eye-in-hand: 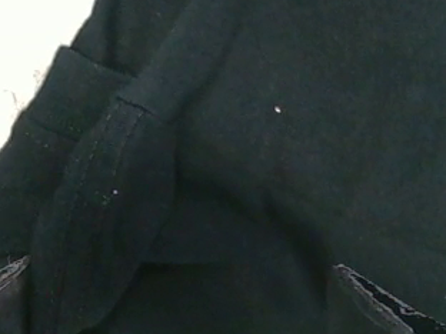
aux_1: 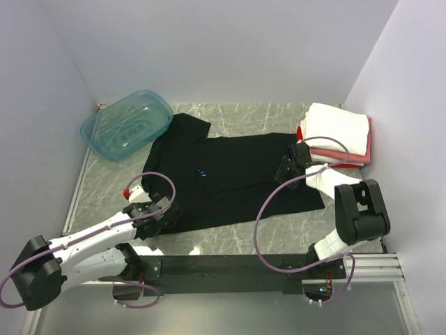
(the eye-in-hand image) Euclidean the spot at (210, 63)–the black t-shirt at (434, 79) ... 0.068 metres
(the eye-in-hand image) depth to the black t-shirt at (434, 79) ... 0.171 metres
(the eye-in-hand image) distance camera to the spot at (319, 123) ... 0.167 metres
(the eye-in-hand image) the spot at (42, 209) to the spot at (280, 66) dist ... 0.079 metres
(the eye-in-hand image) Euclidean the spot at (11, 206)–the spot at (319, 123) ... 0.092 metres
